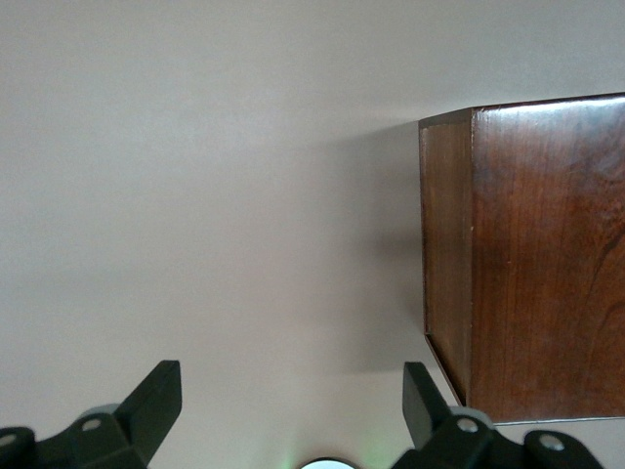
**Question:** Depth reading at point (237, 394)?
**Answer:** 0.671 metres

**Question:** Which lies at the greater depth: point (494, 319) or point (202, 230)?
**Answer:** point (202, 230)

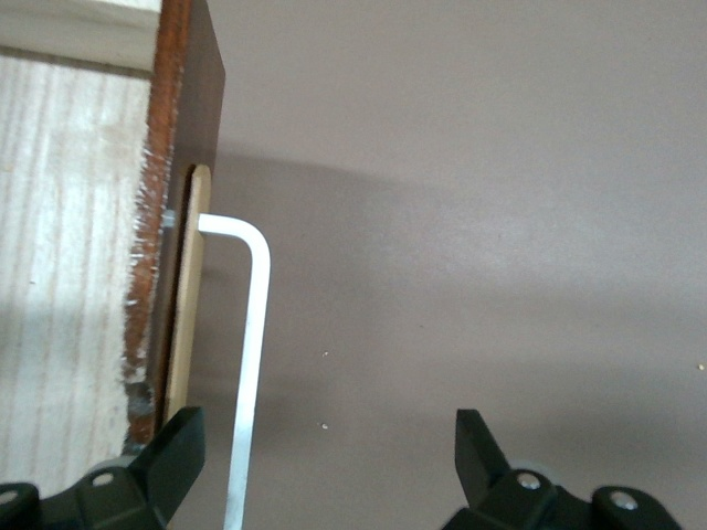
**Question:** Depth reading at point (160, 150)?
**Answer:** 0.137 metres

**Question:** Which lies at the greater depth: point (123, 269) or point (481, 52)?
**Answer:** point (481, 52)

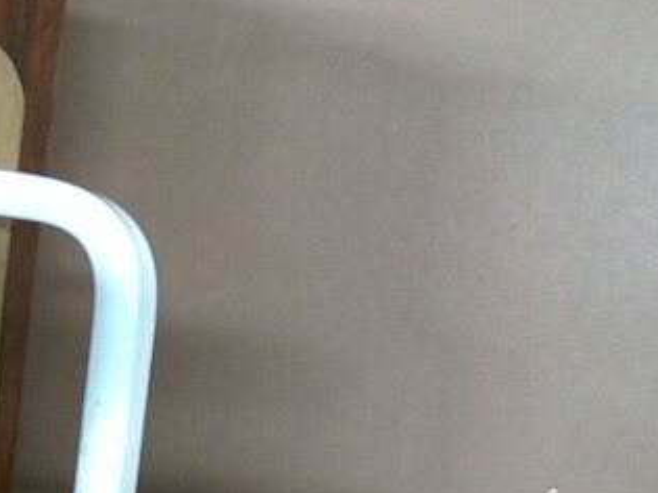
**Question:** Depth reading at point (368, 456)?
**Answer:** 0.277 metres

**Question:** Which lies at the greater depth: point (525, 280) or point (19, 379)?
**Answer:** point (525, 280)

